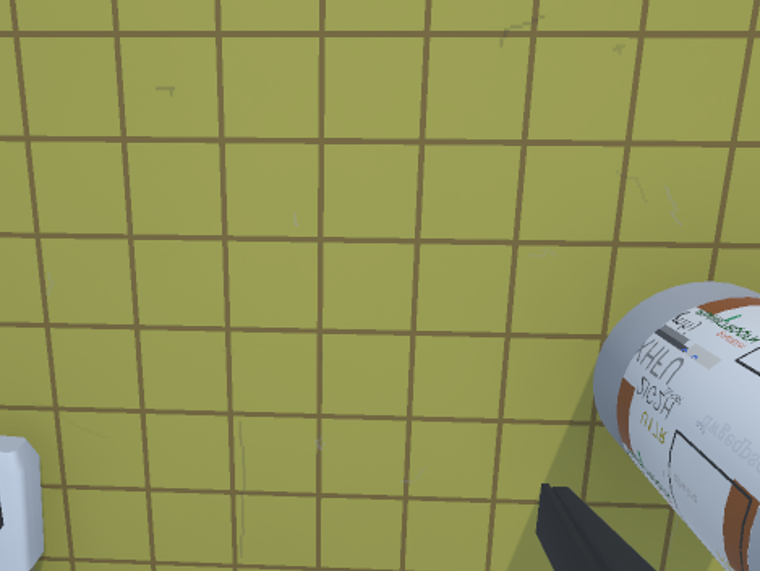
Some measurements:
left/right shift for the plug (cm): left 7.6
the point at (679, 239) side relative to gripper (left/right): right
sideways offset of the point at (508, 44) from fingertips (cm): right 5.4
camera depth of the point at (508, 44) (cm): 14.5
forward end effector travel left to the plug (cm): 5.1
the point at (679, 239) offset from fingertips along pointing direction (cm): 6.0
